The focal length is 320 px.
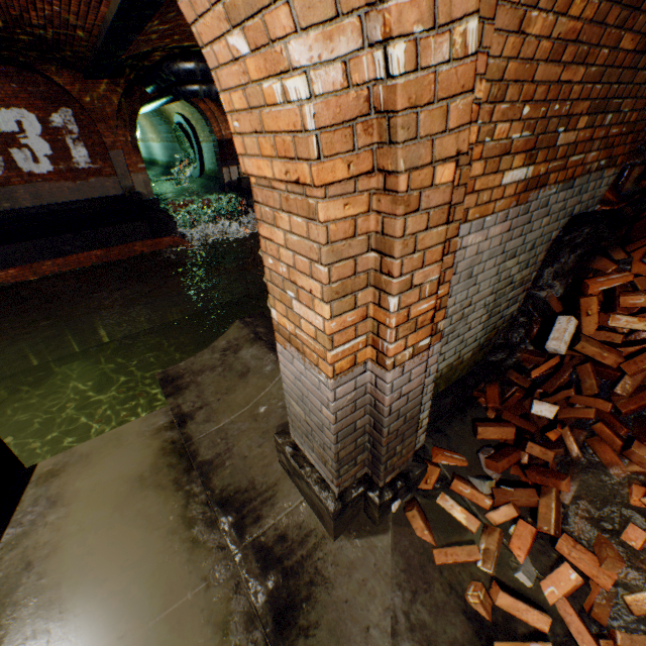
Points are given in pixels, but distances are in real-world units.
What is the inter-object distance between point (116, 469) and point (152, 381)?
9.74 m

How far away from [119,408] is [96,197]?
8.22 meters

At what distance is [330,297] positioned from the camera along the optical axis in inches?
60.4

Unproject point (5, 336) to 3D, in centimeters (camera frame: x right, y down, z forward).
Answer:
(-1076, 46, 1095)

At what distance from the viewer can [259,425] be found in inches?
135

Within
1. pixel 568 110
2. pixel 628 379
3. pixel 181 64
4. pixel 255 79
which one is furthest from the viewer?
pixel 181 64

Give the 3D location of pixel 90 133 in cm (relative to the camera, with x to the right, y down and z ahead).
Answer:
(-851, -692, 1181)

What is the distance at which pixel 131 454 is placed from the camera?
3.57m

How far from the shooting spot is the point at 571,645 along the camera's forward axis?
204 centimetres

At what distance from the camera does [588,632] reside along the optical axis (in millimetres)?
1940

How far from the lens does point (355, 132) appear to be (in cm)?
121

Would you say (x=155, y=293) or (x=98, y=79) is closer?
(x=98, y=79)

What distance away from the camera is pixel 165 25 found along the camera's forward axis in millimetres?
6695

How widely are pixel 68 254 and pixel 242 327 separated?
10.1m

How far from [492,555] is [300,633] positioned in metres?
1.40

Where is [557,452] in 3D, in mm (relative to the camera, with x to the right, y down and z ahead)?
(1831, 1012, 2520)

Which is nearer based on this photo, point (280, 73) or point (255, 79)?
point (280, 73)

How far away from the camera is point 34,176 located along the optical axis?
11414mm

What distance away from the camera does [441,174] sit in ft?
4.63

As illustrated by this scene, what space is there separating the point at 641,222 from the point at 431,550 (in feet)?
10.7

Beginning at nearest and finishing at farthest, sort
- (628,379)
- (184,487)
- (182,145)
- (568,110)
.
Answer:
(568,110), (628,379), (184,487), (182,145)

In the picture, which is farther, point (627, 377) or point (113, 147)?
point (113, 147)

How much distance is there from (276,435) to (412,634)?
1.58 meters
